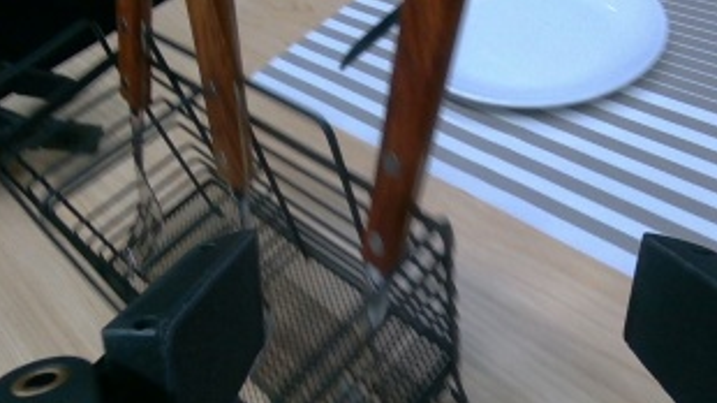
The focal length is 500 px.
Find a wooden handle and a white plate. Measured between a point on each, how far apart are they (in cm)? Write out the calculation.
Wooden handle: pixel (230, 149), depth: about 17.7 cm
White plate: pixel (563, 24), depth: about 40.8 cm
Difference in the image plane: about 24.3 cm
Depth difference = 40.8 - 17.7 = 23.1 cm
Distance = sqrt(difference in the image plane^2 + depth difference^2) = sqrt(24.3^2 + 23.1^2) = 33.5 cm
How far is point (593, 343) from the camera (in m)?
0.258
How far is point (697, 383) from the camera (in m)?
0.083
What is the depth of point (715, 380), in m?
0.078
